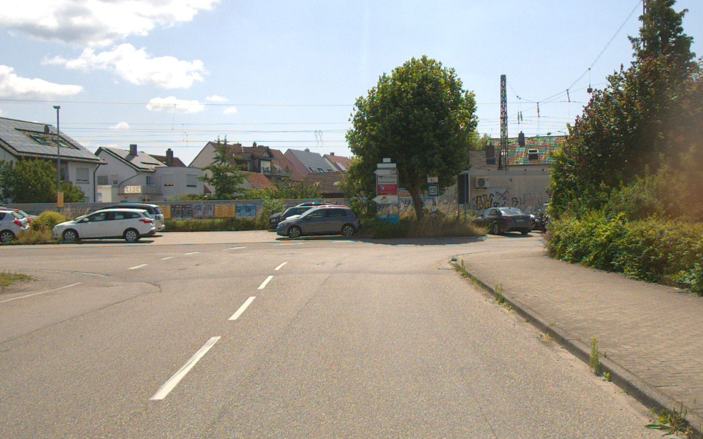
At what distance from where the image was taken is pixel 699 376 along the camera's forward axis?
602 cm

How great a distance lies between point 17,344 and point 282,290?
5775 mm

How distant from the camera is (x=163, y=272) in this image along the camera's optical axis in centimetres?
2036

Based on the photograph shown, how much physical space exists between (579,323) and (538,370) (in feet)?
7.59

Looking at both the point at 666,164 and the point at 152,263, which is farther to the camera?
the point at 152,263

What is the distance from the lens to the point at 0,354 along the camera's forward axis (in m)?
8.97

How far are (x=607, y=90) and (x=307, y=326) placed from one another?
49.0ft

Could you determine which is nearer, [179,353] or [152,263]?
[179,353]

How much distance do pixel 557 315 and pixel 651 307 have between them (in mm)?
1374

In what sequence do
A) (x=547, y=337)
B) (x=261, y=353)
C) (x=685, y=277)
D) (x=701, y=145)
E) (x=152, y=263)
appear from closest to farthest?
(x=261, y=353) < (x=547, y=337) < (x=685, y=277) < (x=701, y=145) < (x=152, y=263)

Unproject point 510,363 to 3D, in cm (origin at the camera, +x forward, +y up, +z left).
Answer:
(732, -138, -160)

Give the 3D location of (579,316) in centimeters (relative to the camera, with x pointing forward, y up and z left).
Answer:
(957, -122, -301)

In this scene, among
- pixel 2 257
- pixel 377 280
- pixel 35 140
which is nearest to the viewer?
pixel 377 280

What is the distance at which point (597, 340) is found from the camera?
6.96m

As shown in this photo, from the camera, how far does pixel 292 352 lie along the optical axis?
8058mm

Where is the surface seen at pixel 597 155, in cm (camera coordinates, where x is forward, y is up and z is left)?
(1962, 165, -668)

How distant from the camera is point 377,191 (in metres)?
40.8

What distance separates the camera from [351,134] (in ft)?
132

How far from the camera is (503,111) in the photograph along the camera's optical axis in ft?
209

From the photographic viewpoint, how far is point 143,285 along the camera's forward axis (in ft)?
56.4

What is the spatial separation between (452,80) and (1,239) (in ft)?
76.7

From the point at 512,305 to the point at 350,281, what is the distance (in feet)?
16.0

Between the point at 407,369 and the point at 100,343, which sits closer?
the point at 407,369
